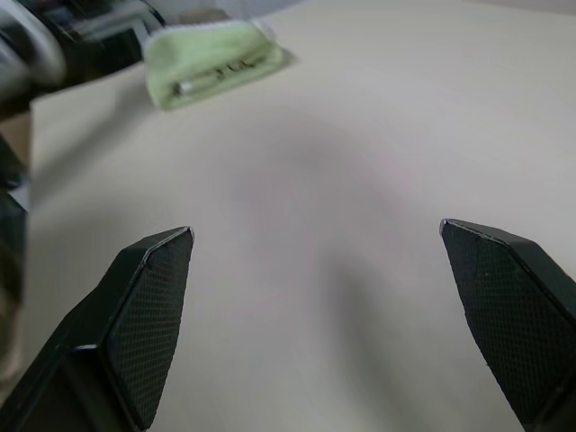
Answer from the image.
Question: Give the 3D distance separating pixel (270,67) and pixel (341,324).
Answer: I get 0.364 metres.

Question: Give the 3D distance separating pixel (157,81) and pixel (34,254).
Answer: I get 0.241 metres.

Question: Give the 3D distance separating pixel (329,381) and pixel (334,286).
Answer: I get 0.048 metres.

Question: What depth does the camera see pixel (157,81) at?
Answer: Around 0.419 metres.

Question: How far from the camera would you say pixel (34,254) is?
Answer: Maybe 0.279 metres.

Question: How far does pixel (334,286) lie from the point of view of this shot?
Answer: About 0.181 metres.

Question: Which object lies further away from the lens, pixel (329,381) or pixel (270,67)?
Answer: Probably pixel (270,67).

